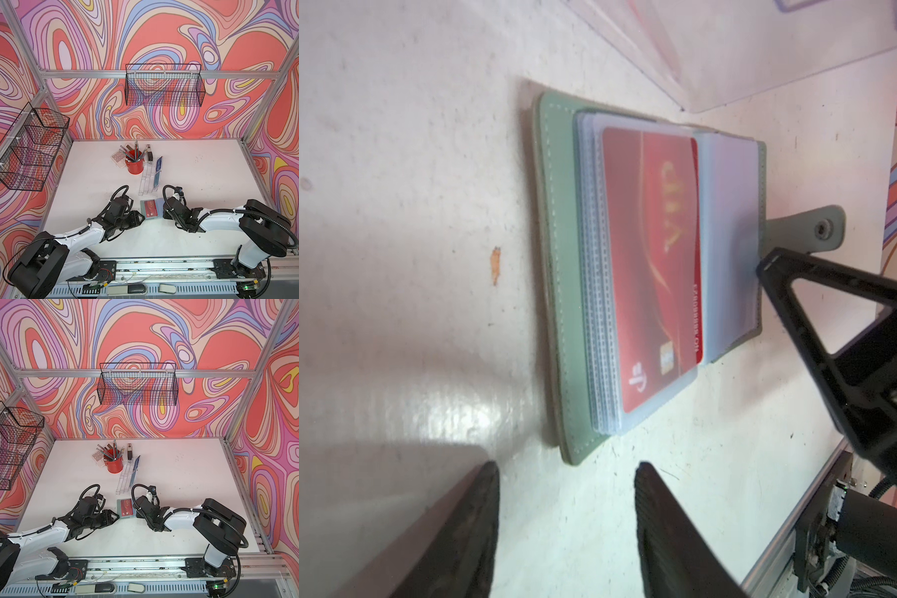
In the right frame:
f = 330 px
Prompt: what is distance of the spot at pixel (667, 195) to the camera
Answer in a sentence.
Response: The estimated depth of the spot at pixel (667, 195) from the camera is 12.6 centimetres.

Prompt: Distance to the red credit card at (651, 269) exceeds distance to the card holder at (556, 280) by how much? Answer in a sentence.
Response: Taking the card holder at (556, 280) as the reference, the red credit card at (651, 269) is farther away by 2.4 centimetres.

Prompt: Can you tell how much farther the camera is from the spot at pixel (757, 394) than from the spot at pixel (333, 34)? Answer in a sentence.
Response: The depth offset of the spot at pixel (757, 394) relative to the spot at pixel (333, 34) is 18.1 centimetres.

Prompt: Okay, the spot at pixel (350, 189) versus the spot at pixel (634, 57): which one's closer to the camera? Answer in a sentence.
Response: Weighing the spot at pixel (350, 189) against the spot at pixel (634, 57) for camera distance, the nearer is the spot at pixel (350, 189).

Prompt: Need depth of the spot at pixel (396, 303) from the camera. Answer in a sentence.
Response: As far as I can tell, the spot at pixel (396, 303) is 7.3 centimetres from the camera.

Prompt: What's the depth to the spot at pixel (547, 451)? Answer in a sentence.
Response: The camera sees the spot at pixel (547, 451) at a depth of 11.0 centimetres.

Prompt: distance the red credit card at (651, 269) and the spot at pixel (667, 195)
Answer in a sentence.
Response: Measured in 3D, the distance from the red credit card at (651, 269) to the spot at pixel (667, 195) is 2.7 centimetres.

